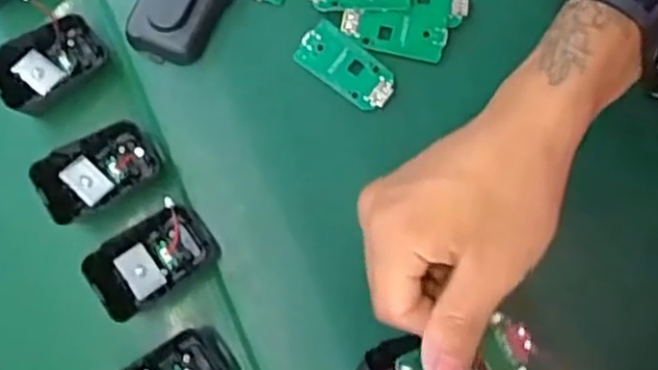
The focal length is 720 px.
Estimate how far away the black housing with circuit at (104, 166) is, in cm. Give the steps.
Edges: (41, 199), (154, 142)
Physical size ≈ 7.6 cm
Size in the image = √((154 - 41)² + (199 - 142)²) = 127 px
Distance = focal length · physical size / size in the image = 720 · 7.6 / 127 = 43.1 cm
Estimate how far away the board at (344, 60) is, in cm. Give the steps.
Edges: (303, 35), (390, 100)
Physical size ≈ 6.7 cm
Size in the image = √((390 - 303)² + (100 - 35)²) = 109 px
Distance = focal length · physical size / size in the image = 720 · 6.7 / 109 = 44.3 cm
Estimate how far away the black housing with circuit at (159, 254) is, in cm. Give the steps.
Edges: (96, 294), (204, 222)
Physical size ≈ 7.4 cm
Size in the image = √((204 - 96)² + (294 - 222)²) = 130 px
Distance = focal length · physical size / size in the image = 720 · 7.4 / 130 = 41.0 cm
